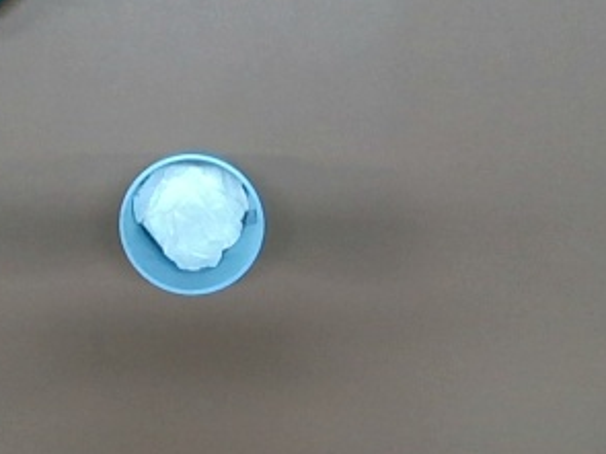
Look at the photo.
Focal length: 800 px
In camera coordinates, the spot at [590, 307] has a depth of 23 inches.
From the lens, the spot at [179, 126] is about 21 inches away.
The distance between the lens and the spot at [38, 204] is 21 inches.
